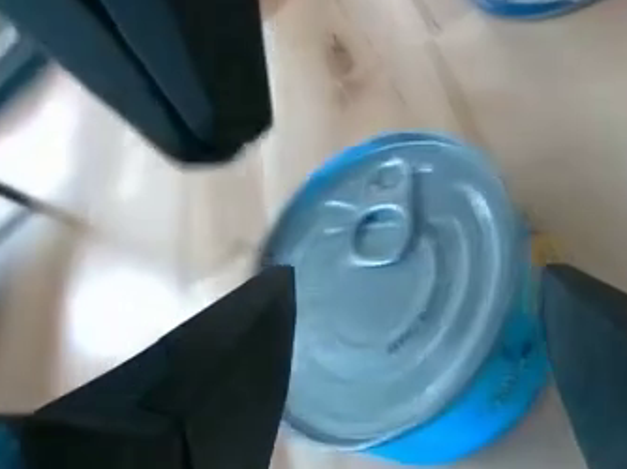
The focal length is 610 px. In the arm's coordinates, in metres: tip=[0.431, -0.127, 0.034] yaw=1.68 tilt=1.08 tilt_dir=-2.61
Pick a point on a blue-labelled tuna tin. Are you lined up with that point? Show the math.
Blue-labelled tuna tin: at (400, 237)
Where the gripper would land if it went straight down: (426, 295)
Offset right in the image ≈ -0.006 m
Offset up in the image ≈ 0.014 m
Image right, in the arm's axes = (cos(yaw), sin(yaw)) = (cos(1.68), sin(1.68)) = (-0.109, 0.994)
Image up, in the arm's axes = (-sin(yaw), cos(yaw)) = (-0.994, -0.109)
Move = offset right * image right + offset up * image up = -0.006 * (-0.109, 0.994) + 0.014 * (-0.994, -0.109) = (-0.013, -0.007) m
Target = tip + move = (0.431, -0.127) + (-0.013, -0.007) = (0.418, -0.134) m
Distance to move = sqrt((-0.013)^2 + (-0.007)^2) = 0.015 m
Lined up (within 0.02 m)? 0.015 < 0.02, so yes
